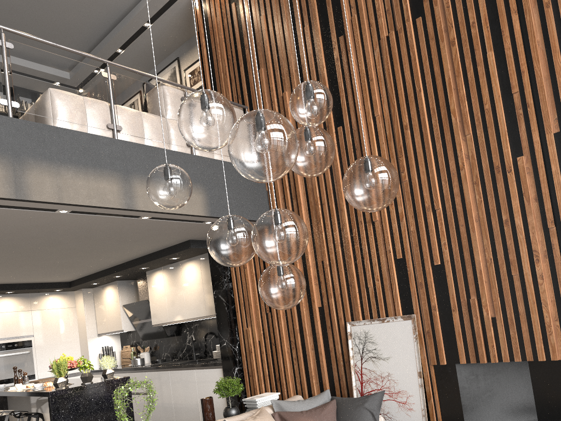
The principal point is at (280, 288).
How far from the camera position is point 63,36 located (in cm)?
681

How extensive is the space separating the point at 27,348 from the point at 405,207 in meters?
6.44

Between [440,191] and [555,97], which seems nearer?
[555,97]

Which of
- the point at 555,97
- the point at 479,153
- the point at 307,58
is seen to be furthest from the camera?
the point at 307,58

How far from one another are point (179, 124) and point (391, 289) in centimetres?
300

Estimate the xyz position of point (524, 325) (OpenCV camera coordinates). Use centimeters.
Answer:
(184, 28, 361)

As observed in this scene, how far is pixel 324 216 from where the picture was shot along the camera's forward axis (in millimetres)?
4829

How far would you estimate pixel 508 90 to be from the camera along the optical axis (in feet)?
11.9

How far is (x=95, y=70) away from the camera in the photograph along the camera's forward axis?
4.06 metres

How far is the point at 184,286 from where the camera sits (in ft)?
21.4

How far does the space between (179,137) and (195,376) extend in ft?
9.86

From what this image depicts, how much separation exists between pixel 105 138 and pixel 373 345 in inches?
116

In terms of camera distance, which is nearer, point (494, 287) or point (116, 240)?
point (494, 287)

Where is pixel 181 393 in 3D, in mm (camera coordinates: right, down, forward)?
(-1315, 1392, 6379)

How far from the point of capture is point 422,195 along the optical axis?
4.11m

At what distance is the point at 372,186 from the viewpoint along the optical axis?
1942 millimetres

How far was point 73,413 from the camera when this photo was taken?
4996 millimetres

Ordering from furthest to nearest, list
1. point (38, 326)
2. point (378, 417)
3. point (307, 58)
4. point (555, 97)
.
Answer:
1. point (38, 326)
2. point (307, 58)
3. point (378, 417)
4. point (555, 97)

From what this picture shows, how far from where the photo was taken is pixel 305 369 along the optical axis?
200 inches

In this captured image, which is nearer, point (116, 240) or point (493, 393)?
point (493, 393)

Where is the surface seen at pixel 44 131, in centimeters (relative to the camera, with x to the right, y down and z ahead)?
(-177, -117, 358)

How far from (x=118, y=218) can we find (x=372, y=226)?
230 cm

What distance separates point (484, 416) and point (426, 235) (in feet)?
5.19
